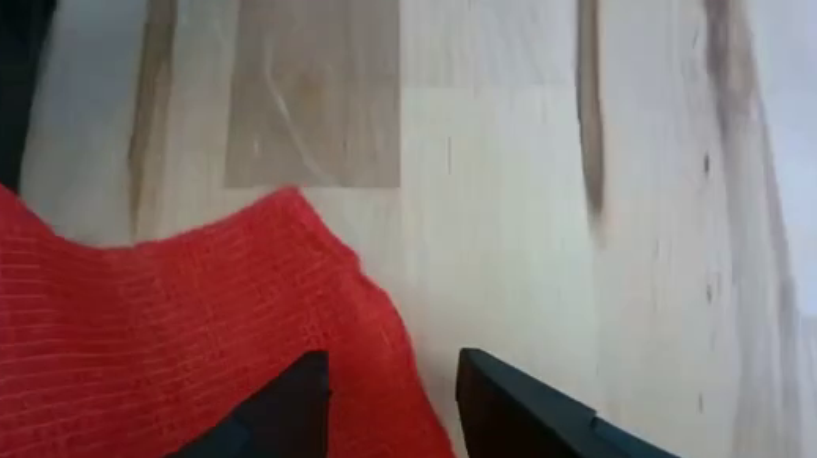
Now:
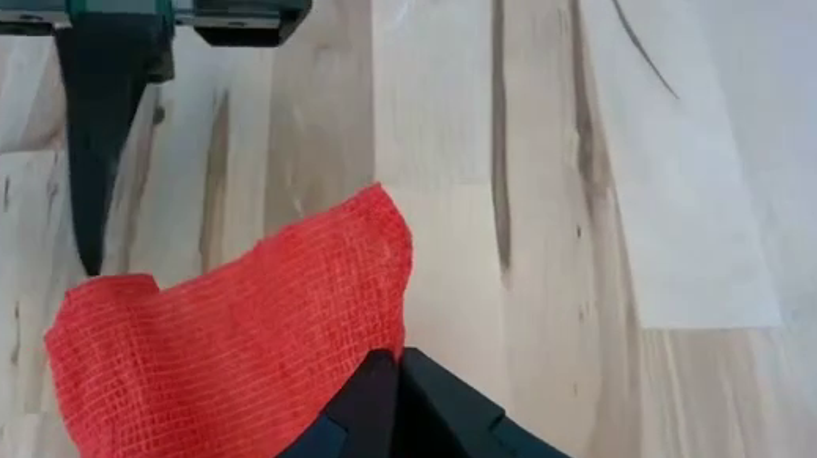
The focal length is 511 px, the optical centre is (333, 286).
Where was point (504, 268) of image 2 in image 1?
[594, 212]
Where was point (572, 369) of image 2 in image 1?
[695, 369]
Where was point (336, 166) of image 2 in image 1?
[341, 48]
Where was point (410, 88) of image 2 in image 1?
out of view
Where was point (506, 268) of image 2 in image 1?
[596, 212]
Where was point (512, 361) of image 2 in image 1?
[606, 354]
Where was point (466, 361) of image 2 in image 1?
[537, 352]
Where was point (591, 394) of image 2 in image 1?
[724, 409]
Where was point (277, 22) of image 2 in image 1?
moved
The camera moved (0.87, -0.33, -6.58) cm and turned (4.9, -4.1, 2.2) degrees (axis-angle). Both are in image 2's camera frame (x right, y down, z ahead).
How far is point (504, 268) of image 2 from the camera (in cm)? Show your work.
Same point in image 1: (594, 212)
Lens distortion: small
With the camera's turn undone = (594, 212) rotated by (-4.9, 4.1, -2.2) degrees = (637, 243)
Shift in x = 637 - 504 = 133 px
Pixels from centre = 637 - 333 = 304 px
Depth = (focal length × move right - pixels from centre × move ahead) / shift = (511 × 0.87 - 304 × (-6.58)) / 133 = (444.57 - (-2000.32)) / 133 = 2444.89 / 133 = 18.4 cm
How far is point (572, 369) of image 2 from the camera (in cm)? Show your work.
Same point in image 1: (695, 369)
Lens distortion: small
With the camera's turn undone = (695, 369) rotated by (-4.9, 4.1, -2.2) degrees = (764, 405)
Shift in x = 764 - 572 = 192 px
Pixels from centre = 764 - 333 = 431 px
Depth = (focal length × move right - pixels from centre × move ahead) / shift = (511 × 0.87 - 431 × (-6.58)) / 192 = (444.57 - (-2835.98)) / 192 = 3280.55 / 192 = 17.1 cm
